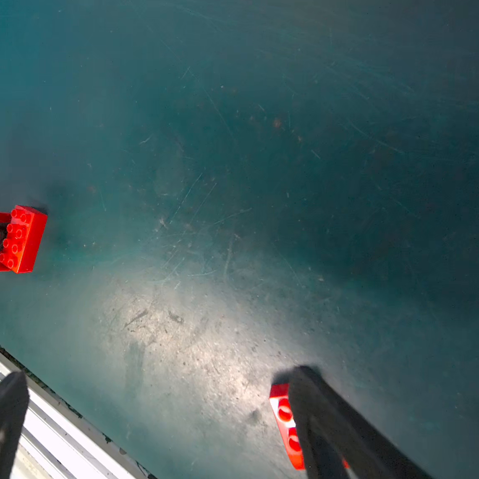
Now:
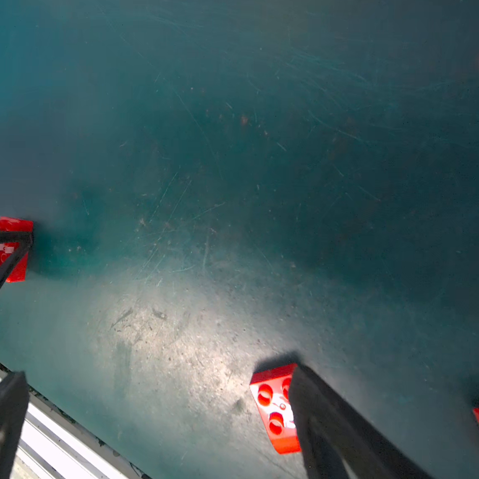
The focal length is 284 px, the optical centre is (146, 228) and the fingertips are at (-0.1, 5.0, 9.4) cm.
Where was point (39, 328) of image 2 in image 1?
[49, 322]
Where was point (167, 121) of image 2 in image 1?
[194, 120]
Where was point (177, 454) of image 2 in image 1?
[188, 459]
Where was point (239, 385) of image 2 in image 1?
[256, 396]
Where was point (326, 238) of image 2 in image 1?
[358, 253]
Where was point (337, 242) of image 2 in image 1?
[370, 258]
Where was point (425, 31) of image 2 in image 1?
out of view
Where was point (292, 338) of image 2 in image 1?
[315, 353]
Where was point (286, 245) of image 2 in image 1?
[314, 257]
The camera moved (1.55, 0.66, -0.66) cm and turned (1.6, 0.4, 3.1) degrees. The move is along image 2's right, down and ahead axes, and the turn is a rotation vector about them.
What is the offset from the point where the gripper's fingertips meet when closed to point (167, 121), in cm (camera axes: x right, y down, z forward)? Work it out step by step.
Match in image 1: (194, 120)
Lens distortion: small
Corrected for the turn = (194, 120) rotated by (-1.6, -0.4, -3.1) degrees = (186, 127)
Parallax in x = 186 - 167 = 19 px
Pixels from centre = 186 - 146 = 40 px
Depth = (focal length · move right - pixels from centre · move ahead) / parallax = (284 · 1.55 - 40 · (-0.66)) / 19 = (440.2 - (-26.4)) / 19 = 466.6 / 19 = 24.6 cm
Right of the camera ≈ 1.8 cm
Down from the camera ≈ -8.6 cm
Offset = (right, down, depth) - fingertips = (1.8, -8.6, 24.6) - (-0.1, 5.0, 9.4) = (1.9, -13.6, 15.2) cm
Would closing now pinch that exact spot? no
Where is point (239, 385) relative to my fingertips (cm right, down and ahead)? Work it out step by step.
Match in image 1: (256, 396)
Lens distortion: small
Corrected for the turn = (256, 396) rotated by (-1.6, -0.4, -3.1) degrees = (265, 400)
Parallax in x = 265 - 239 = 26 px
Pixels from centre = 265 - 146 = 119 px
Depth = (focal length · move right - pixels from centre · move ahead) / parallax = (284 · 1.55 - 119 · (-0.66)) / 26 = (440.2 - (-78.54)) / 26 = 518.74 / 26 = 20.0 cm
Right of the camera ≈ 6.5 cm
Down from the camera ≈ 10.5 cm
Offset = (right, down, depth) - fingertips = (6.5, 10.5, 20.0) - (-0.1, 5.0, 9.4) = (6.6, 5.5, 10.6) cm
Would closing now pinch that exact spot? no
